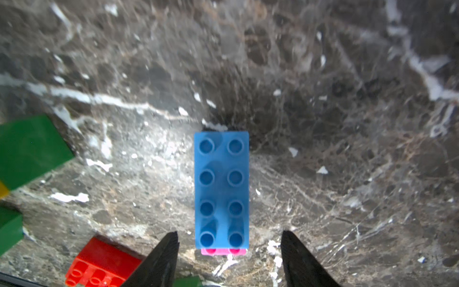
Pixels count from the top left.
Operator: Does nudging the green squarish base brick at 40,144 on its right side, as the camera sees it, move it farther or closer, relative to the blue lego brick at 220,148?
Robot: Farther.
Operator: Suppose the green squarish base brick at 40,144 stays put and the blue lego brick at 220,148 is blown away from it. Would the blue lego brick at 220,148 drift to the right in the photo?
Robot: Yes.
